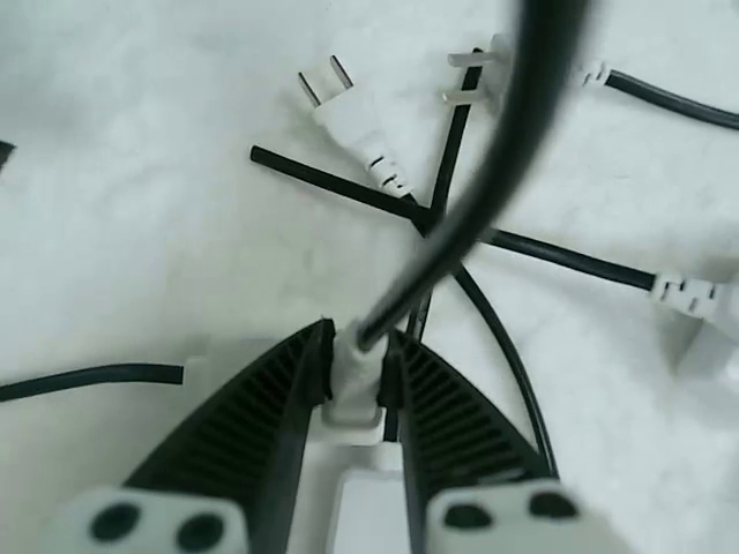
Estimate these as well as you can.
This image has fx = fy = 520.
> Check: the white plug near (350, 386) nearer than 20 centimetres to camera?
yes
> Give me the range from the camera to the surface at (305, 278). Measure in centimetres. No need to be exact. Spell it out.
sixteen centimetres
> Please report how much more distance separates the camera from the surface at (355, 315) than from the surface at (381, 360). Measure in centimetres. No need to be exact. Spell it out.
three centimetres
> What depth would a depth sensor at the camera report for the surface at (584, 110) in centimetres? No need to be exact. Spell it out.
seventeen centimetres
> Please tell me the depth of the surface at (698, 105) as seen from the camera. Measure in centimetres. No need to be exact. Spell it out.
sixteen centimetres
> Can you tell how far the surface at (377, 148) is from the camera in centimetres? No need to be exact. Spell it out.
sixteen centimetres
> Give me the range from the camera to the surface at (118, 364). Measure in centimetres. No need to be exact. Spell it out.
fifteen centimetres
